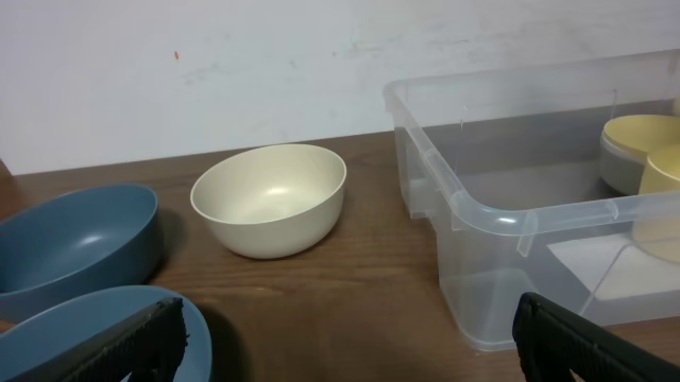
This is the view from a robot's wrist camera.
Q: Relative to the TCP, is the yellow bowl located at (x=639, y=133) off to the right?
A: yep
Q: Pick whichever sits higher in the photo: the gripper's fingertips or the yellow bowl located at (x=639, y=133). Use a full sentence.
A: In the photo, the yellow bowl located at (x=639, y=133) appears higher than the gripper's fingertips.
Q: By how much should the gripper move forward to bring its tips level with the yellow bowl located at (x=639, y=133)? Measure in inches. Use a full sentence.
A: In the pointing direction, the distance still to close between the jaws and the yellow bowl located at (x=639, y=133) is 11.2 in.
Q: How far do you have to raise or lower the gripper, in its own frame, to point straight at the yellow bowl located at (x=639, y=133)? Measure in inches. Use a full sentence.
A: The up/down offset of the yellow bowl located at (x=639, y=133) from the tool axis, in the gripper's own frame, is 1.2 in down.
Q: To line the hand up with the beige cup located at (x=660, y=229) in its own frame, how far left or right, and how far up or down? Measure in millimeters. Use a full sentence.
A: In the tool frame, pointing the fingers straight at the beige cup located at (x=660, y=229) calls for a shift of 170 mm to the right and 26 mm down.
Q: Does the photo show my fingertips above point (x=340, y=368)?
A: Yep.
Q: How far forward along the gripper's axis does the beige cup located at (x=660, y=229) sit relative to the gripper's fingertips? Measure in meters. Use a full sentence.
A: Only counting the approach direction, the beige cup located at (x=660, y=229) is forward of the fingertip plane by 0.084 m.
